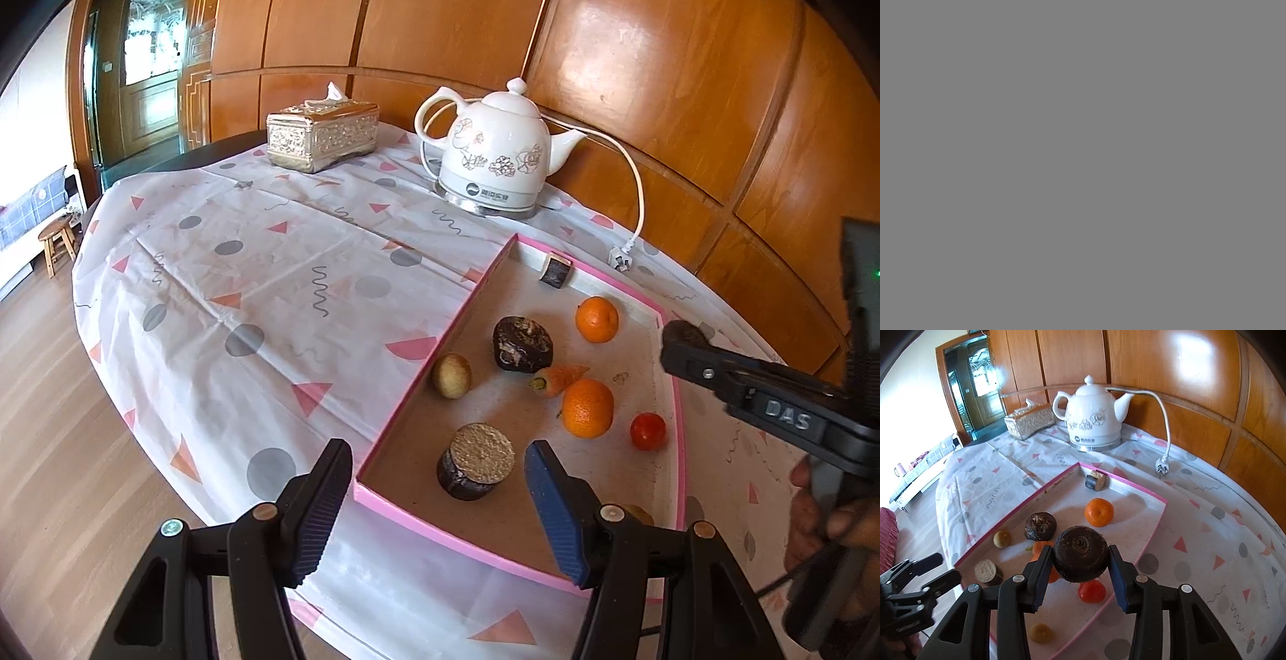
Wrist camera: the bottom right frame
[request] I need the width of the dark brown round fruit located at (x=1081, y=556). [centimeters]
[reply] My estimate is 3.9 cm.
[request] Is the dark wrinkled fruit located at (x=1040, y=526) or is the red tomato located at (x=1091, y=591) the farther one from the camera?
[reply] The dark wrinkled fruit is farther.
